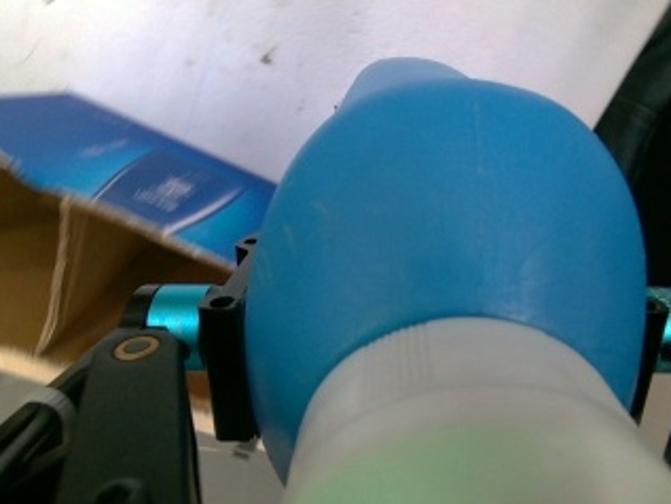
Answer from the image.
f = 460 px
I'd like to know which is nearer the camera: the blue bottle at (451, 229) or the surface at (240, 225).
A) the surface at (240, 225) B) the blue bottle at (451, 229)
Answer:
B
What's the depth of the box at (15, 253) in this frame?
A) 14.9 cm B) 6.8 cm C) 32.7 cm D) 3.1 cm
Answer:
C
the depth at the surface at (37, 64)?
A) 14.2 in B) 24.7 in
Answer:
A
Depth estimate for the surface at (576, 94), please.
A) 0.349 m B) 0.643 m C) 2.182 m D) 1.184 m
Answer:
A
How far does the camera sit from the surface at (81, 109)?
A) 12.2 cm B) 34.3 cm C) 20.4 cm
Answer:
B
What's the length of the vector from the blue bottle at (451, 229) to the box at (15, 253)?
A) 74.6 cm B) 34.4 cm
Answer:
B
